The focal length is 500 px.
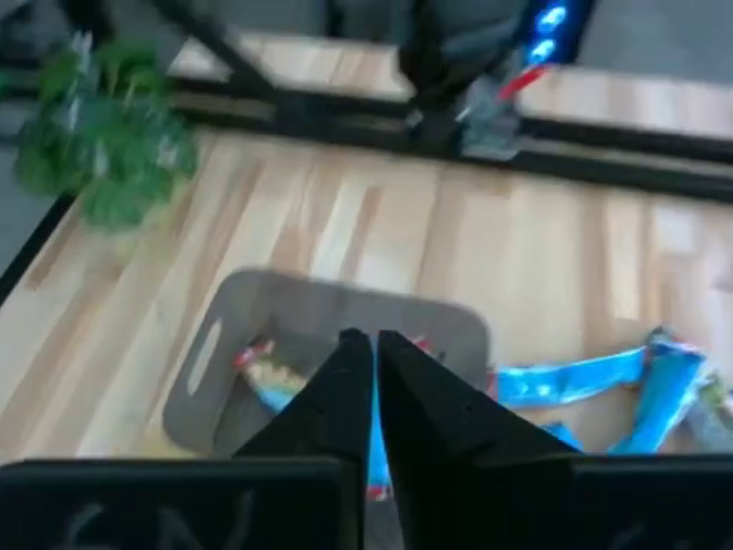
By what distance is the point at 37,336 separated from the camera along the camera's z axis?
1.396 ft

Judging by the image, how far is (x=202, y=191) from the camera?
0.519 m

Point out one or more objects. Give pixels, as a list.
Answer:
- thin blue strip [377, 448]

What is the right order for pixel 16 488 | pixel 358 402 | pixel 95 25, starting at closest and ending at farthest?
pixel 16 488, pixel 358 402, pixel 95 25

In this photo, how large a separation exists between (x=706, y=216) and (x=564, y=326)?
0.198m

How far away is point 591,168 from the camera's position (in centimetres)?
51.3

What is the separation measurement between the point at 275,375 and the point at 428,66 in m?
0.294

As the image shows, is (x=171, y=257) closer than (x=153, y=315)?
No

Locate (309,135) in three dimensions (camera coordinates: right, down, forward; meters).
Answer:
(-0.064, -0.154, 0.546)

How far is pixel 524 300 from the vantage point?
446 millimetres

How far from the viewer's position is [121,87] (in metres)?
0.451

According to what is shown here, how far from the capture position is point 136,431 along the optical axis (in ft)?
1.253

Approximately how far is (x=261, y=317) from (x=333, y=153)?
223 millimetres

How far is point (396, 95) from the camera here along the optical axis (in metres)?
0.591

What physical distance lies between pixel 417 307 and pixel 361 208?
0.176m

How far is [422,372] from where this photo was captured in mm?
84

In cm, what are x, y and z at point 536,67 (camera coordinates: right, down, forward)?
(19.2, -23.4, 57.1)

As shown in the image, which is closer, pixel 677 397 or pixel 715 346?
pixel 677 397
